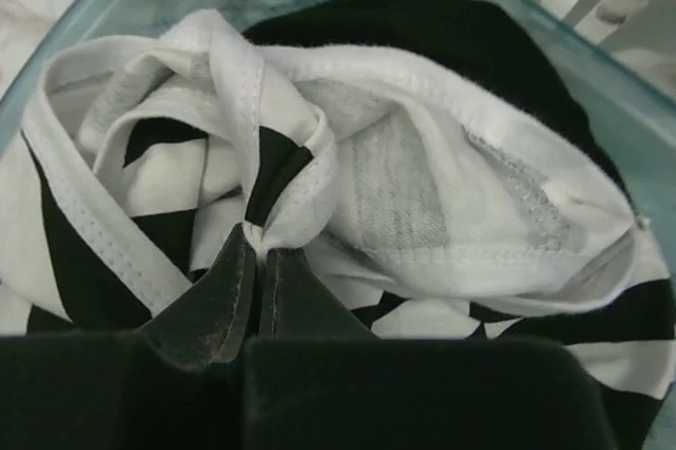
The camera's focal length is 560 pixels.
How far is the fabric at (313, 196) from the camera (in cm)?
16.9
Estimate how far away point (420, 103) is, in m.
0.159
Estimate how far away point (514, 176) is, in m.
0.161
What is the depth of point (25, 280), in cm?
15.2
